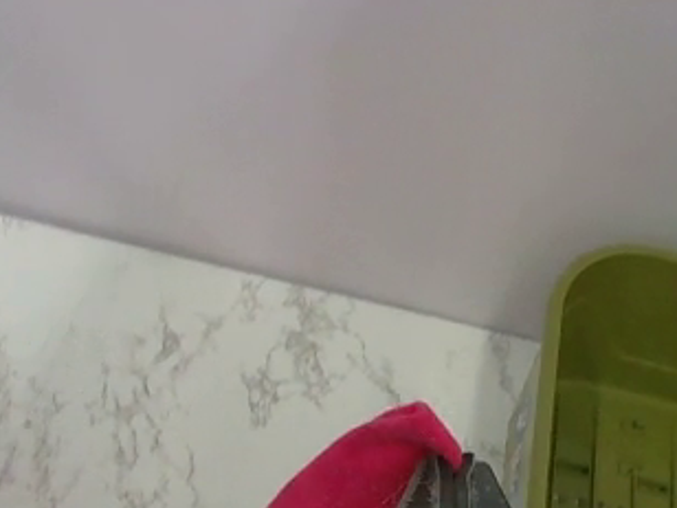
Measured in 3D, the distance from the point at column 335, row 223 to the point at column 618, row 410 is 26cm.
As far as I can tell, the point at column 618, row 410 is 64cm from the camera.
Seen from the camera, of the point at column 335, row 223 and the point at column 535, row 122 the further one is the point at column 335, row 223.
The straight-line distance between the point at column 561, row 264 and the point at column 535, row 122 is 13cm.
Looking through the camera, the point at column 218, row 91 is about 60cm away.
The range from the camera to the point at column 354, row 377 is 67cm.
As far as I can tell, the point at column 574, row 203 is 59cm from the camera.
